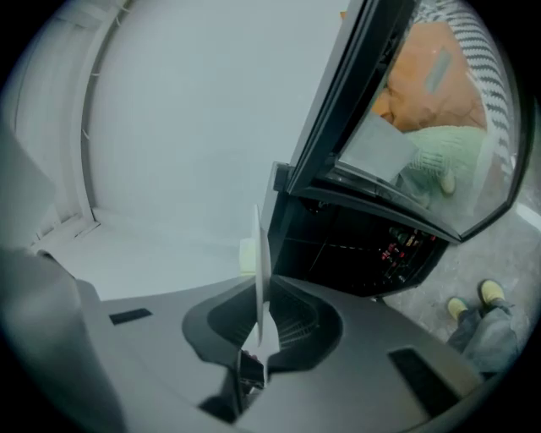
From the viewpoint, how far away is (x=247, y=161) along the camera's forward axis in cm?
63.0

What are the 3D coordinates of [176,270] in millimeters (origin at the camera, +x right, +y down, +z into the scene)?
(-604, 355, 673)

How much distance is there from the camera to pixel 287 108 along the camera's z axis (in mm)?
522

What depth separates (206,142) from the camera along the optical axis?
1.897 ft

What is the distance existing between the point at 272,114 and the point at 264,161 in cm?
23.9

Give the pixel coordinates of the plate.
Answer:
(262, 271)

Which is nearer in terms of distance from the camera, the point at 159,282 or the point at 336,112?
the point at 336,112

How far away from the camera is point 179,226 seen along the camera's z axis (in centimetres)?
77.7

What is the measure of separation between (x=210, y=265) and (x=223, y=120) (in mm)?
881

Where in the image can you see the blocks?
(248, 254)

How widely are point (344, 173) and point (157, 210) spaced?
3.471 feet

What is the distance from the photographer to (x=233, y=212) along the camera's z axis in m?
0.745

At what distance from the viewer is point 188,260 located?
0.769 meters

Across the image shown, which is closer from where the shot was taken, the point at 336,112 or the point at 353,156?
the point at 336,112

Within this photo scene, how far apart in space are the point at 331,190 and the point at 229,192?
2.108ft

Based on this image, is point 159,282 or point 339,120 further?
point 159,282

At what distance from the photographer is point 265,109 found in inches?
20.60

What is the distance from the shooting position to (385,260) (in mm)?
551

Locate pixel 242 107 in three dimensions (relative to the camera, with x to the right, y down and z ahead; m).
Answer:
(-0.140, -0.528, 0.515)
